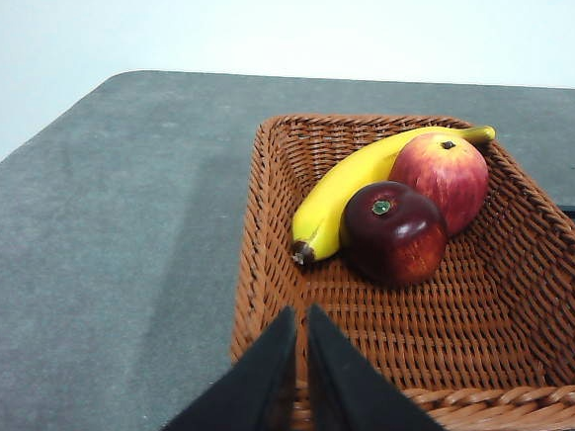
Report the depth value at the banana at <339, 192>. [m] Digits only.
0.308

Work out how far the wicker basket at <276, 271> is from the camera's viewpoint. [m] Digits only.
0.245

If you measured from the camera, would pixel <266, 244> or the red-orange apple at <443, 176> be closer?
pixel <266, 244>

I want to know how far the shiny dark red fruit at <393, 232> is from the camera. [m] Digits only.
0.251

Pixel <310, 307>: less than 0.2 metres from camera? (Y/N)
Y

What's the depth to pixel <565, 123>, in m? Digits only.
0.579

